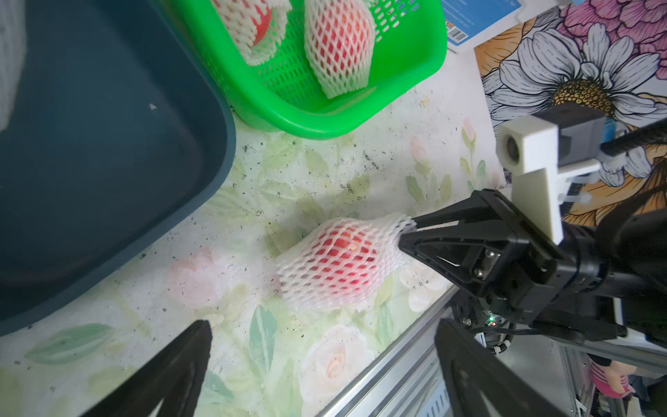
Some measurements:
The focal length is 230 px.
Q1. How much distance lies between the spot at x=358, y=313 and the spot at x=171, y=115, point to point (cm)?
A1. 25.6 centimeters

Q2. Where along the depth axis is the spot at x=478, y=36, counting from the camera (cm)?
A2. 42.0 centimeters

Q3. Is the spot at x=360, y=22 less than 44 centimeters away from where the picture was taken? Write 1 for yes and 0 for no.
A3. 1

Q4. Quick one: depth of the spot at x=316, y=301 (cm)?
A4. 20.1 centimeters

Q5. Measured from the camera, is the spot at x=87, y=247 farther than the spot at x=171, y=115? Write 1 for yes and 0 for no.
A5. 0

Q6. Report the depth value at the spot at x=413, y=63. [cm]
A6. 25.3 centimeters

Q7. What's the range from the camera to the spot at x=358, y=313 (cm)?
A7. 26.6 centimeters

